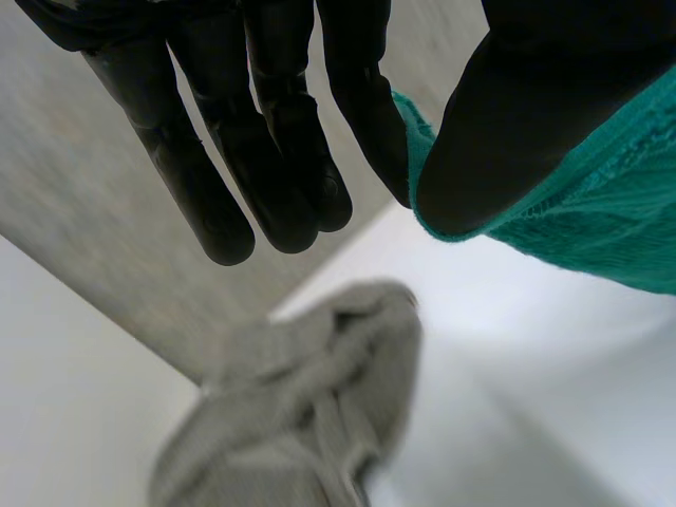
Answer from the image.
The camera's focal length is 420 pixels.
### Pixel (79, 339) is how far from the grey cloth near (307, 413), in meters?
I'd say 0.366 meters.

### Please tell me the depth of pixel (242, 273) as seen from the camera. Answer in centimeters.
Roughly 67.7 centimeters.

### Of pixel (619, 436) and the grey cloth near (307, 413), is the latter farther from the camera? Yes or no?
yes

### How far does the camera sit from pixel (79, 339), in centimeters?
Roughly 55.2 centimeters.

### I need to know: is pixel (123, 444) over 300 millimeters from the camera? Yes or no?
yes

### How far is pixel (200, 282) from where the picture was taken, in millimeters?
Approximately 664 millimeters.

